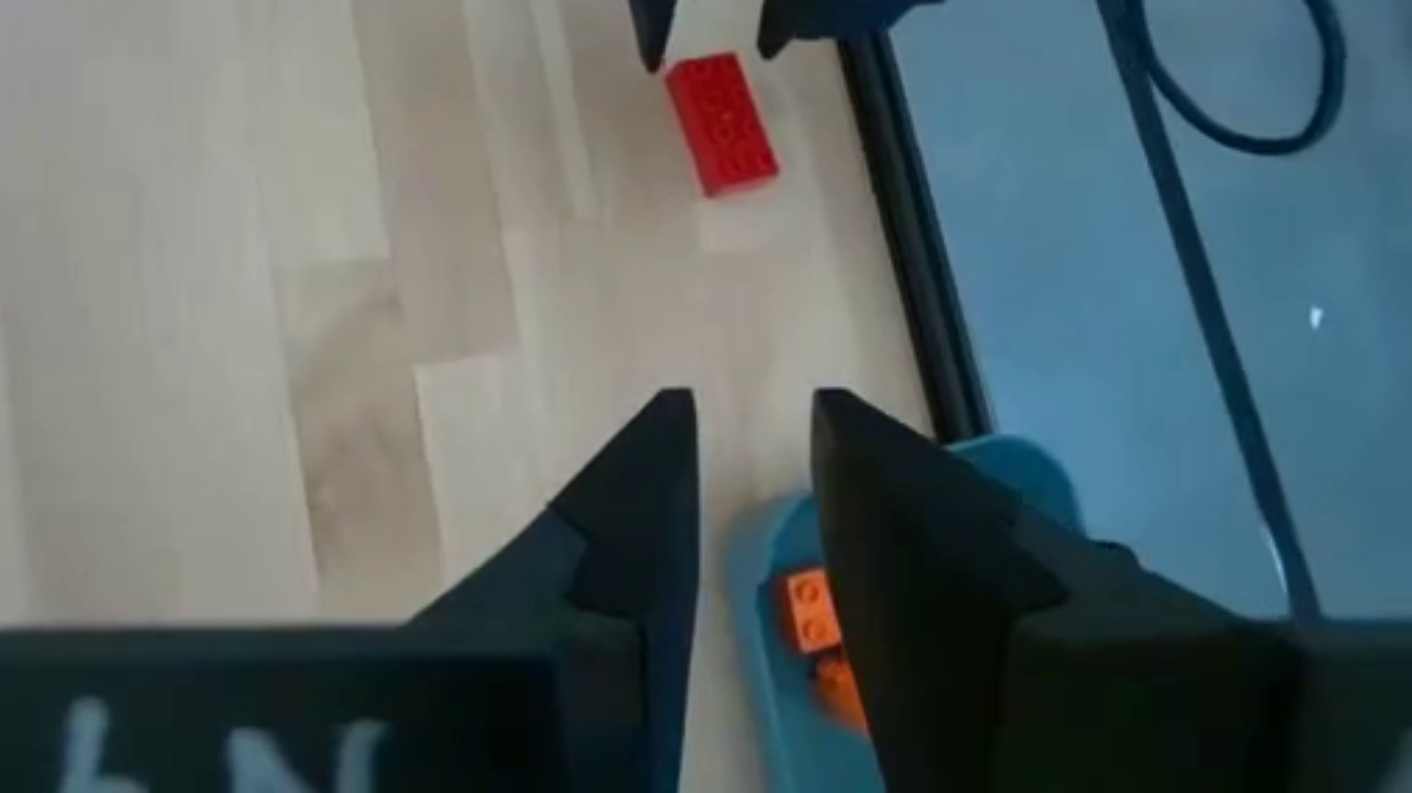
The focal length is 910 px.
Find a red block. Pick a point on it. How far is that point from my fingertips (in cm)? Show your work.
Where the fingertips would meet: pixel (741, 448), depth: about 10.9 cm
Red block: pixel (708, 87), depth: about 42.9 cm
Forward = object depth - fingertip depth = 42.9 - 10.9 = 32.0 cm
Right of the fingertips: about 1.6 cm
Down from the fingertips: about -11.6 cm
Distance = sqrt(forward^2 + right^2 + down^2) = sqrt(32.0^2 + 1.6^2 + (-11.6)^2) = 34.1 cm
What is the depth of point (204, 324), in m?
0.350
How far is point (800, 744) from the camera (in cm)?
39.4
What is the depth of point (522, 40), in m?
0.421
